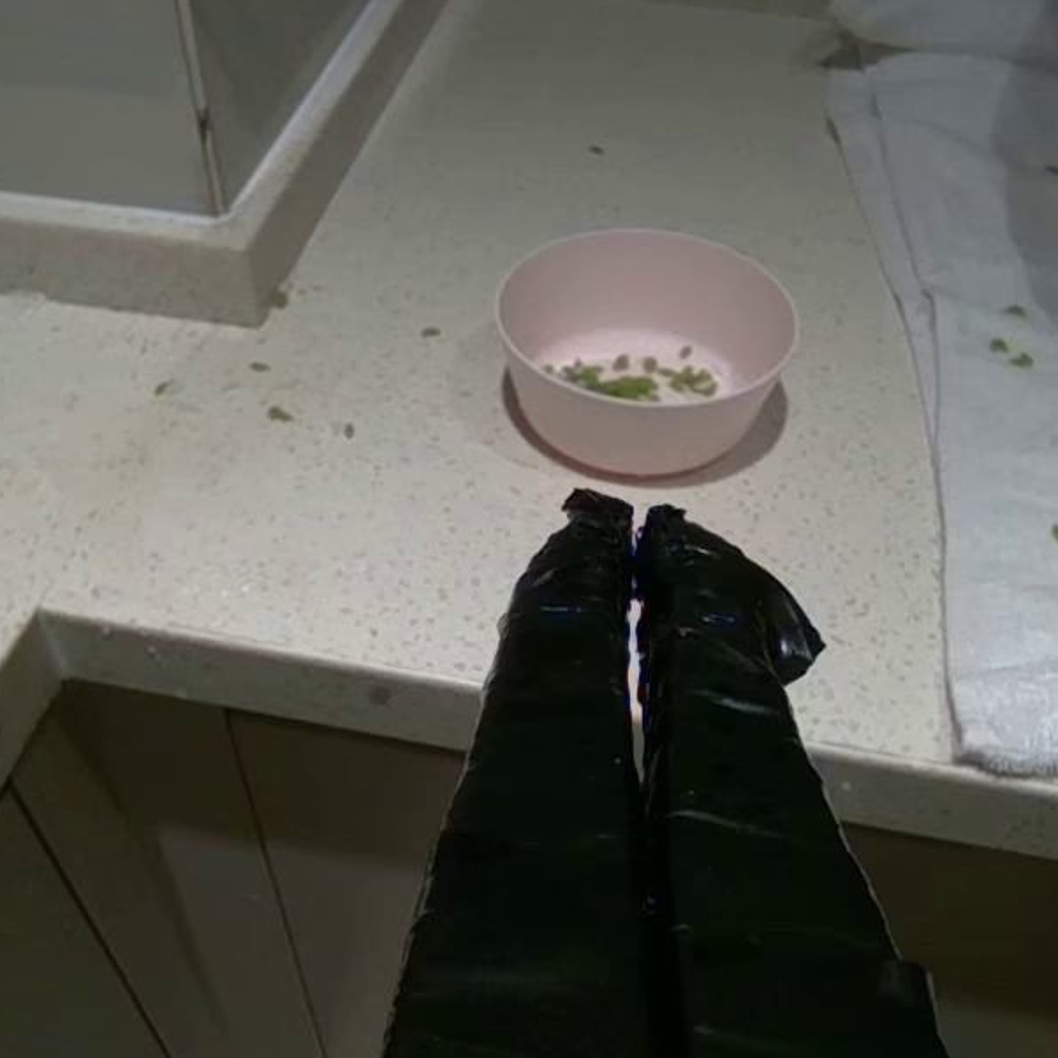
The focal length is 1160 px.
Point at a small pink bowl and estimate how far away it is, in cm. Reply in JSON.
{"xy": [624, 294], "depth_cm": 49.9}
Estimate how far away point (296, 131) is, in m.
0.55
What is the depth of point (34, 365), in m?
0.49
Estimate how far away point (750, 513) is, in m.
0.44
